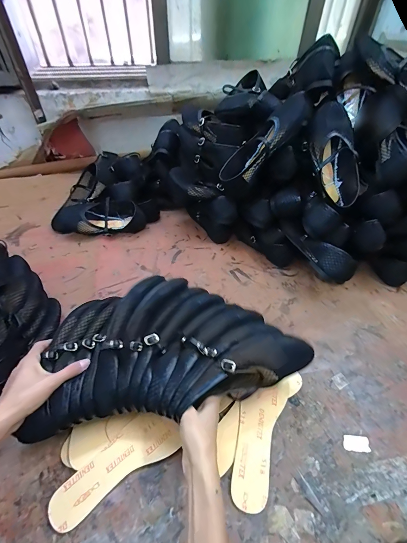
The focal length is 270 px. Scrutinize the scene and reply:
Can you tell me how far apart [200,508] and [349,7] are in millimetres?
1725

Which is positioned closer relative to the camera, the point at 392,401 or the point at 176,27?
the point at 392,401

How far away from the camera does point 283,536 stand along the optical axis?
344mm

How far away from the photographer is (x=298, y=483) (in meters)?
0.381

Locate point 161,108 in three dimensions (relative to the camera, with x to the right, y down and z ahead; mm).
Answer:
(-154, -592, 971)

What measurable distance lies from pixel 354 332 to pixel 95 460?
1.712 feet

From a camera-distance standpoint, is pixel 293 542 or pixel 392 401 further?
pixel 392 401

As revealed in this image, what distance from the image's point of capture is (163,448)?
1.324 feet

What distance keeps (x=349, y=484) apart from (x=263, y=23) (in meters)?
1.566

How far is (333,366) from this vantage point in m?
0.510

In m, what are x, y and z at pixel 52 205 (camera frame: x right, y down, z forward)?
(-0.510, -0.223, 0.900)

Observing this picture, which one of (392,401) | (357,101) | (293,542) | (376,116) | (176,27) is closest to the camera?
(293,542)

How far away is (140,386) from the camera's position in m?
0.392

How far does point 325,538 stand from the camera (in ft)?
1.127

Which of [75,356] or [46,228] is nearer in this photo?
[75,356]

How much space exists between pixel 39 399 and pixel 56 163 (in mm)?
970

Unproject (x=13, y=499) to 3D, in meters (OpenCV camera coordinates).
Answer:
(-0.268, 0.320, 0.375)

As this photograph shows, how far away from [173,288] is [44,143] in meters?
0.903

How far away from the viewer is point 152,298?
1.434ft

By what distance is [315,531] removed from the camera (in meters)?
0.348

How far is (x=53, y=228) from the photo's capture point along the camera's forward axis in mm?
812

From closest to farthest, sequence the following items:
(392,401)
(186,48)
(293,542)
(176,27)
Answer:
(293,542) → (392,401) → (176,27) → (186,48)

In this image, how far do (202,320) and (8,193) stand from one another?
912 millimetres
